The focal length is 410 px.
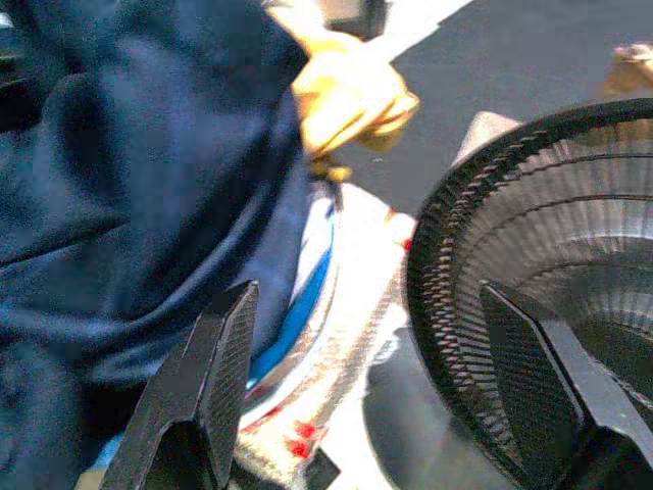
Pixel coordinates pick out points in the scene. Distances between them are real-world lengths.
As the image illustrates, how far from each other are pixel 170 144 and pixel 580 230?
0.236m

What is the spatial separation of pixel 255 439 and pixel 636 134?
0.455m

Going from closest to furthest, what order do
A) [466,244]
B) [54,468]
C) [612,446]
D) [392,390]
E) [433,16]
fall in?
[612,446], [54,468], [466,244], [392,390], [433,16]

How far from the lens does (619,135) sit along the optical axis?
0.707 ft

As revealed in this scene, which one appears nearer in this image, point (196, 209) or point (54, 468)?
point (196, 209)

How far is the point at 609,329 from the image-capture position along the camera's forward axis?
0.250 metres

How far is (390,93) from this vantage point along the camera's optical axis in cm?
23.8

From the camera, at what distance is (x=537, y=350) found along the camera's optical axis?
83 mm

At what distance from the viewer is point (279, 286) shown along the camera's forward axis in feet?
0.580

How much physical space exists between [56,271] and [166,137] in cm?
5.8

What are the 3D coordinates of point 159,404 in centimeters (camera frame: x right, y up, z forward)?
(-2.8, -2.7, 6.9)

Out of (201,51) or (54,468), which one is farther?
(54,468)

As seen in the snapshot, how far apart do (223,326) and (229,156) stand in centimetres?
7.8

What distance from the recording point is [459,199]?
0.947 feet

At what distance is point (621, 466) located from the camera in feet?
0.212

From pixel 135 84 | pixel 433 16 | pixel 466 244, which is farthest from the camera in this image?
pixel 433 16

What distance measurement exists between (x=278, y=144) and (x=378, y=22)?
1.010 meters

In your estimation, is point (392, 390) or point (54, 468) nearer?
point (54, 468)

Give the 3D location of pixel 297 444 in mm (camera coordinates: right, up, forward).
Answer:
(-35, -227, 465)

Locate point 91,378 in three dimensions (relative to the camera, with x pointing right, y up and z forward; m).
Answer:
(-0.091, -0.052, 0.159)

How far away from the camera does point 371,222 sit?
0.601 m

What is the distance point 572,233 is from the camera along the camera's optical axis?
0.835 ft

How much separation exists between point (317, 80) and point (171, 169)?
11.9 centimetres
